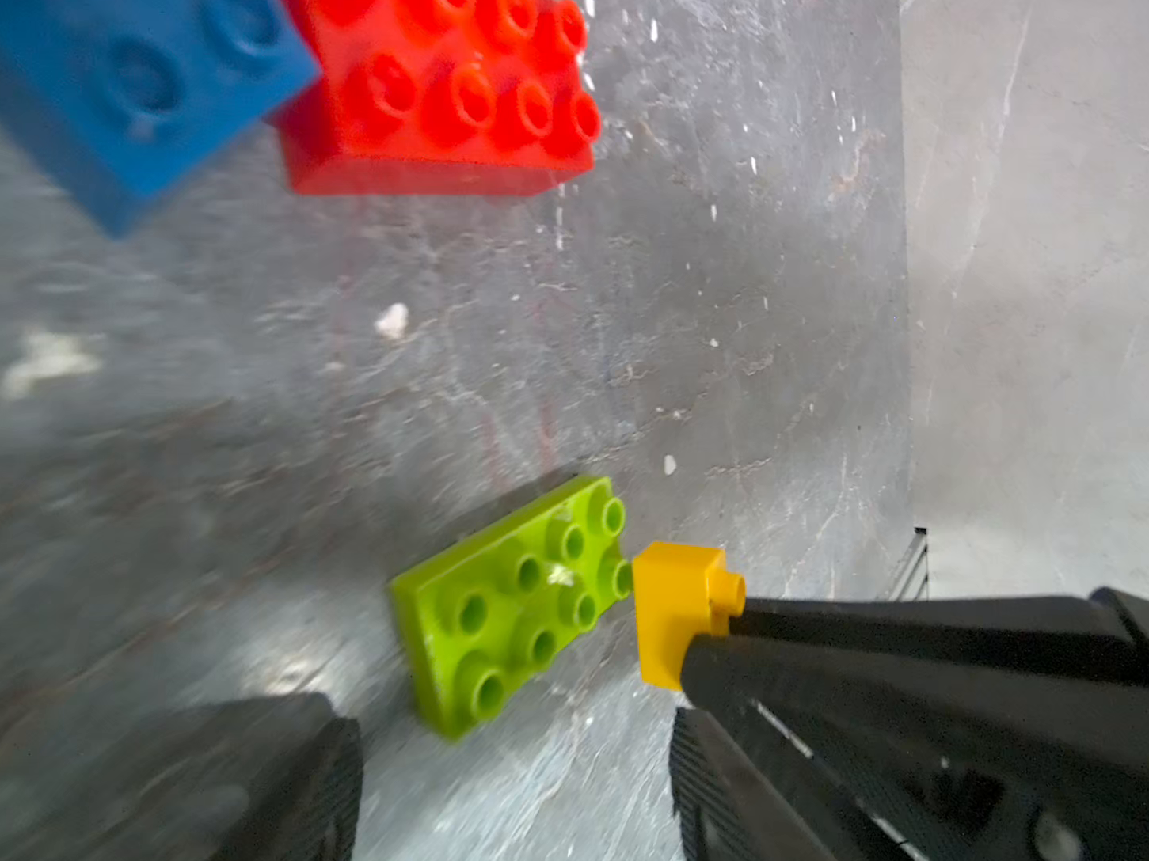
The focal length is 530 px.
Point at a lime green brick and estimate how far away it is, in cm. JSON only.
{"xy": [491, 607], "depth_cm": 10.7}
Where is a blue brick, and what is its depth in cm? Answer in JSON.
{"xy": [121, 86], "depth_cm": 5.8}
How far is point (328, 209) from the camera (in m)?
0.095
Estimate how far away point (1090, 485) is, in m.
0.463
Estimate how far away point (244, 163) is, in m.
0.086
